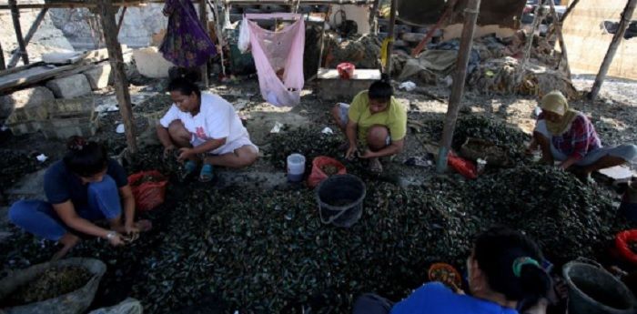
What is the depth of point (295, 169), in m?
4.090
